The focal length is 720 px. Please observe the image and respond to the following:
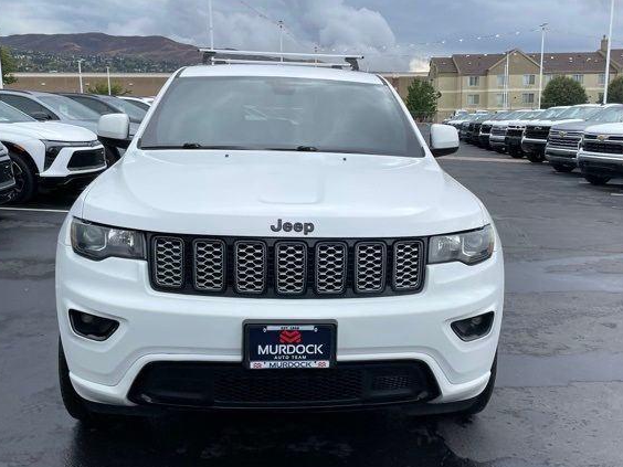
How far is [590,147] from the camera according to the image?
15.1 metres

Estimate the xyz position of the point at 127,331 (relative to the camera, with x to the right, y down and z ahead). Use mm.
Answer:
(-695, 372, 2706)

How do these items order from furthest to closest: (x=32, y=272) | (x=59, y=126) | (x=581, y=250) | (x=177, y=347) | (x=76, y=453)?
1. (x=59, y=126)
2. (x=581, y=250)
3. (x=32, y=272)
4. (x=76, y=453)
5. (x=177, y=347)

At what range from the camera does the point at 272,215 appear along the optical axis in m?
2.78

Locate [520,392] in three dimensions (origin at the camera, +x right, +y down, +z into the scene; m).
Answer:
(1.16, 0.88, 3.93)

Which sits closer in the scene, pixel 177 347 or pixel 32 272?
pixel 177 347

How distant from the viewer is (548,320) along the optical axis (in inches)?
209

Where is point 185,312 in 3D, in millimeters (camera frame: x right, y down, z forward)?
(-471, 297, 2668)

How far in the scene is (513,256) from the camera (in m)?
7.69

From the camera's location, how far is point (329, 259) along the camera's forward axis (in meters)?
2.79

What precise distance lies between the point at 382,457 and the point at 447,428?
1.49 ft

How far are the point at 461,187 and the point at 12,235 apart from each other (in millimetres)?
6247

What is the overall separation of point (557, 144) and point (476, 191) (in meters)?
5.26

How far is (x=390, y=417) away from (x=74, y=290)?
1.69m

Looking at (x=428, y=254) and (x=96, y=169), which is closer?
(x=428, y=254)

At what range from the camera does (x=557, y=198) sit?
13409 millimetres

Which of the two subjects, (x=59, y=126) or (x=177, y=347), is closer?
(x=177, y=347)

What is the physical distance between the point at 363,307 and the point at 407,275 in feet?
0.78

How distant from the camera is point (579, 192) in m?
14.4

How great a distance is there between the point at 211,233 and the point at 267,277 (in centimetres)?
28

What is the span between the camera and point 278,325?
2.67 metres

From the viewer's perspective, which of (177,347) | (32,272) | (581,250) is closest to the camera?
(177,347)

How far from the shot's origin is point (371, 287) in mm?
2822
